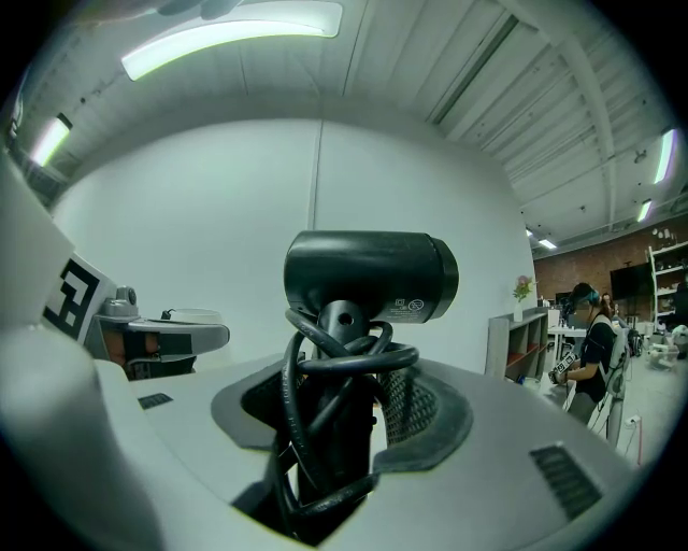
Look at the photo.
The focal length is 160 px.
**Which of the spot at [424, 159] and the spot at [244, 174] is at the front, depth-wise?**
the spot at [244, 174]

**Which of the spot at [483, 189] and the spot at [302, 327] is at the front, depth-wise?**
the spot at [302, 327]

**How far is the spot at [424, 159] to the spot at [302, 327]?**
119.1 centimetres

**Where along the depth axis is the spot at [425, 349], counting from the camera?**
63.8 centimetres

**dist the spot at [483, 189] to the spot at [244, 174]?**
159.2 centimetres

